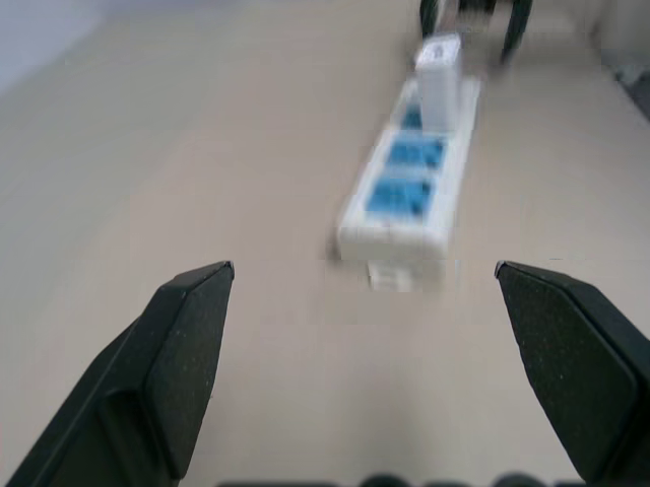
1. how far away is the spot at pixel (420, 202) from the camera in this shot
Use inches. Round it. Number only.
8
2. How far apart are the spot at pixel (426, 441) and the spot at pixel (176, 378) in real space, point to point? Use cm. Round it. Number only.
12
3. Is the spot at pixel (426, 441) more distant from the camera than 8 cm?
yes
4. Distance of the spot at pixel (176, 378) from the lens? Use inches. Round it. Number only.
3
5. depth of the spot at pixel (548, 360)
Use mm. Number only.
79
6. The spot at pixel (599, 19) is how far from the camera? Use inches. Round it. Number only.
15
